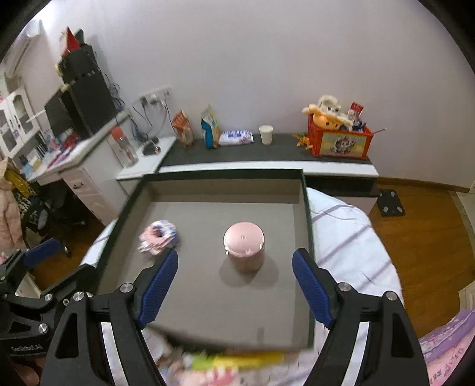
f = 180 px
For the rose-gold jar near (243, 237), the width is 4.2 cm.
